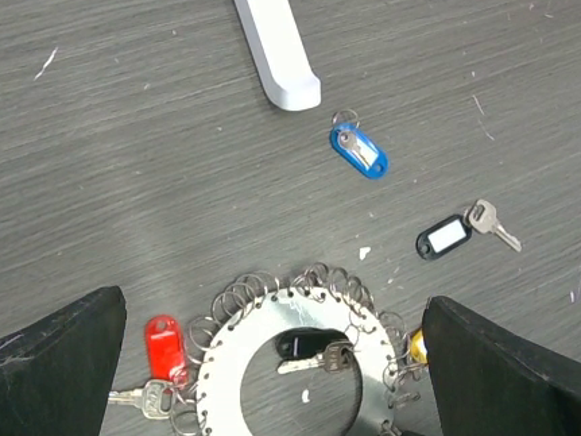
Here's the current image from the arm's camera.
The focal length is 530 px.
<question>To get to the blue-tagged key @ <351, 143>, must the black-tagged key @ <449, 232> move right or left in the picture?</question>
<answer>left</answer>
<question>On the screen, to get to the red-tagged key @ <165, 343>, which vertical direction does the bare key @ <483, 219> need to take?</question>
<answer>down</answer>
<question>Moving the bare key @ <483, 219> horizontally to reach the red-tagged key @ <165, 343>: right or left?</question>
<answer>left</answer>
<question>Does the red-tagged key @ <165, 343> come in narrower than 0.04 meters?</question>
<answer>Yes</answer>
